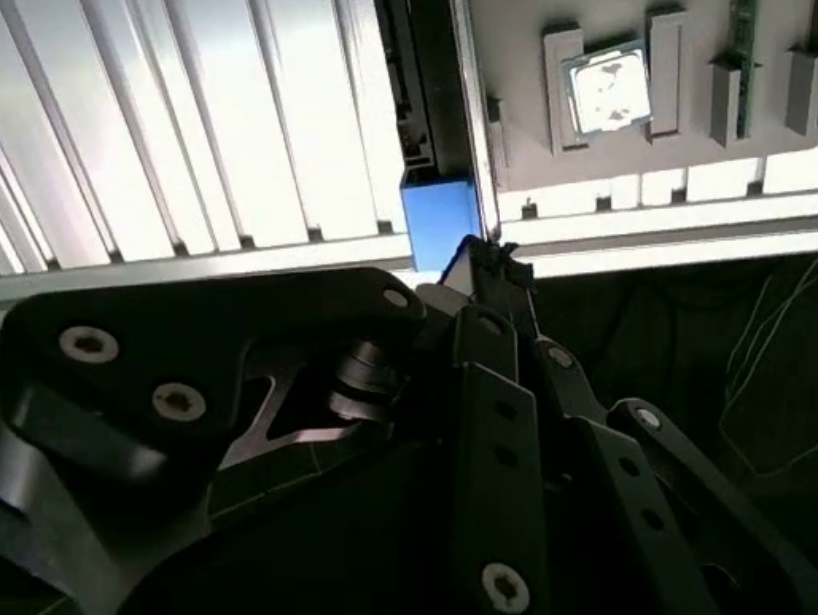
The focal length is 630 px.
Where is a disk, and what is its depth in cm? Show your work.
Pixel: (436, 217)
Endpoints: (407, 230), (478, 221)
Apparent span = sqrt((478 - 407)**2 + (230 - 221)**2) = 72 px
True span ~ 2.0 cm
Depth = focal length * true span / apparent span = 630 * 2.0 / 72 = 17.5 cm
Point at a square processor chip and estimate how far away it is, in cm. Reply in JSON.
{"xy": [607, 93], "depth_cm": 28.8}
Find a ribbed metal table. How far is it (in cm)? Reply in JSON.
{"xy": [180, 97], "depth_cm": 31.3}
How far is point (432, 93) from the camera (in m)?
0.162
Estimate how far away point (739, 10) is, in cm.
27.0
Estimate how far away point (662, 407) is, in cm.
140.6
